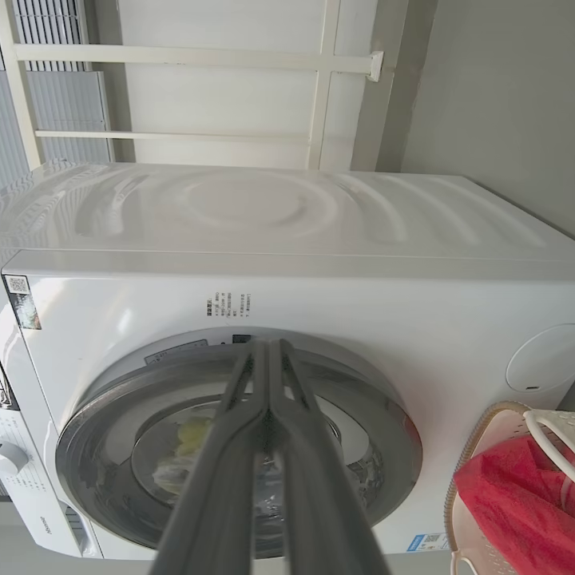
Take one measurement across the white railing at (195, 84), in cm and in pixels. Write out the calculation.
Real size ≈ 74.9 cm
Edges: (9, 84), (329, 84)
Size in pixels = 329 − 9 = 320 px
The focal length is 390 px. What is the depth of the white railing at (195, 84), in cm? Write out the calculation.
Depth = focal length × real size / size in pixels = 390 × 74.9 / 320 = 91.3 cm
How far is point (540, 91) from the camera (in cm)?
56.2
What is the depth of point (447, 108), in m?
0.815
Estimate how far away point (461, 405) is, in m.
0.479
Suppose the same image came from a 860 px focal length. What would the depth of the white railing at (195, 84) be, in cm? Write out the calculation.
Depth = focal length × real size / size in pixels = 860 × 74.9 / 320 = 201.3 cm
